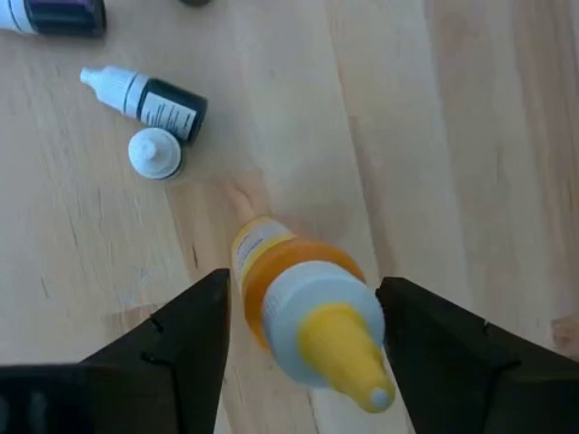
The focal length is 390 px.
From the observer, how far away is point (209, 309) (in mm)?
78

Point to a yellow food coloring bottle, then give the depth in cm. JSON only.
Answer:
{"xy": [309, 316], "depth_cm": 8.4}

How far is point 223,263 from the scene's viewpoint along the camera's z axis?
0.175 metres

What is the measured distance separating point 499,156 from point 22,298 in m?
0.230

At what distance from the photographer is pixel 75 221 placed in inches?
6.30

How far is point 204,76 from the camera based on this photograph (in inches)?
6.49

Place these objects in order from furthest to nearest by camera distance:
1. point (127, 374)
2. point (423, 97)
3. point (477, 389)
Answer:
point (423, 97)
point (477, 389)
point (127, 374)

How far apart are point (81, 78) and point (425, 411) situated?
165 mm

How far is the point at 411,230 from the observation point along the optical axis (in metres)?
0.192

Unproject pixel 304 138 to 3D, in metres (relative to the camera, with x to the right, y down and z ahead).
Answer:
(0.007, -0.035, 0.176)

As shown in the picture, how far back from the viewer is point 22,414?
0.035m

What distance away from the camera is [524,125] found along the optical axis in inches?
7.82

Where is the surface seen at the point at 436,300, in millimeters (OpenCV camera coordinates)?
(32, 19, 88)

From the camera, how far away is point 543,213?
20.6 centimetres

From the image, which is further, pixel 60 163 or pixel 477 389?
pixel 60 163

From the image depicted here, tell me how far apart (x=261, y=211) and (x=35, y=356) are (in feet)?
0.381

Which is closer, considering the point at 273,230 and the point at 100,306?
the point at 273,230

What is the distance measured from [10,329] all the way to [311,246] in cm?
14.0
